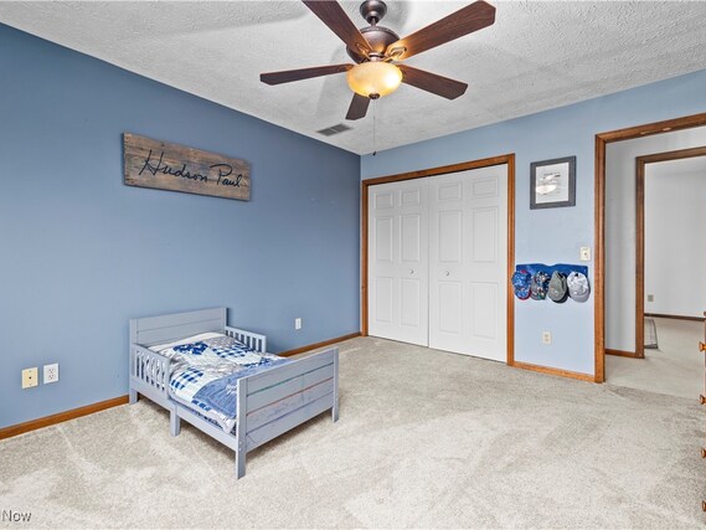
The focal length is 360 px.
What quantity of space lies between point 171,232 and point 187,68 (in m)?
1.21

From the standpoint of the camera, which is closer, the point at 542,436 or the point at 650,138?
the point at 542,436

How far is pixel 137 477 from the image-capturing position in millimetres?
1751

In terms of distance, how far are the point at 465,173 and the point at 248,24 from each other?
2.56 m

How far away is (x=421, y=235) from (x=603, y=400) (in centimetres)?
234

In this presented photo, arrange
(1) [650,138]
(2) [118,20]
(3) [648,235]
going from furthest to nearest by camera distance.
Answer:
(3) [648,235]
(1) [650,138]
(2) [118,20]

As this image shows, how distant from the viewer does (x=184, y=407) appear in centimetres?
210

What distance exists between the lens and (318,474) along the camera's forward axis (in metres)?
1.77

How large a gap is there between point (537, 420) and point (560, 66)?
2446 mm

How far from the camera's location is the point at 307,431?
7.17 feet

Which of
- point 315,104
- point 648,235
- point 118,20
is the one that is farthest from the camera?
point 648,235

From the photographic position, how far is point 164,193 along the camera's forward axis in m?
2.79

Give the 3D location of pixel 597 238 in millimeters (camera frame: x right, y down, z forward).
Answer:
(2081, -222, 2988)

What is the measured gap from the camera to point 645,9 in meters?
1.91

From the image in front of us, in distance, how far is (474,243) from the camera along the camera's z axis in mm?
3757

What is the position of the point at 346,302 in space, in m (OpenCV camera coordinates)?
(-0.08, 0.47, 4.52)

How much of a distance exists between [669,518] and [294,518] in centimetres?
155

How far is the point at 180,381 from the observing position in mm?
2122

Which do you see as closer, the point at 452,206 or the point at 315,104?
the point at 315,104

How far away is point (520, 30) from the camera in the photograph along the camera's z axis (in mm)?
2088

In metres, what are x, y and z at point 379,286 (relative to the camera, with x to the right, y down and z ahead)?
(0.34, 0.27, 4.62)

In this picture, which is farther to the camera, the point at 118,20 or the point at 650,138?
the point at 650,138

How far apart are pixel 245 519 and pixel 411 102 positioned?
121 inches
